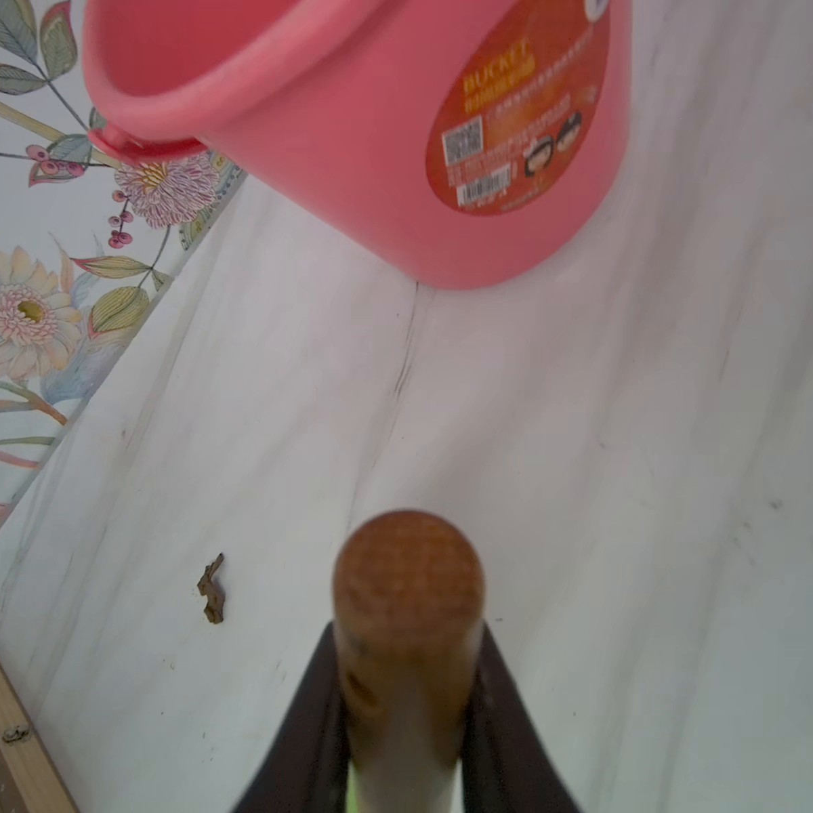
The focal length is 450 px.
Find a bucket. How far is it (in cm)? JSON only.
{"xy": [431, 120], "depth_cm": 14.7}
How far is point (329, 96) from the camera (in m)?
0.132
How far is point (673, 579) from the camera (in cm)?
19.0
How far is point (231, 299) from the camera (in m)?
0.387
